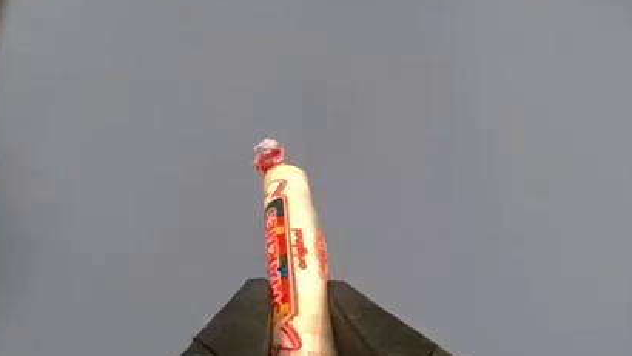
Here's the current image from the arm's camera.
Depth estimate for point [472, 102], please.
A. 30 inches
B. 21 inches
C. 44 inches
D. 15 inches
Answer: D. 15 inches
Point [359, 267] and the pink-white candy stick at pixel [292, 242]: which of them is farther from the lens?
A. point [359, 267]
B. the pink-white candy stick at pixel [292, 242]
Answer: A. point [359, 267]
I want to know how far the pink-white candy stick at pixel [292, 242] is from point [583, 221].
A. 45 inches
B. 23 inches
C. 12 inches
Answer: C. 12 inches
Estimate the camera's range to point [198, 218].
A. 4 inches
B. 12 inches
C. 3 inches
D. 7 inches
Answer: B. 12 inches
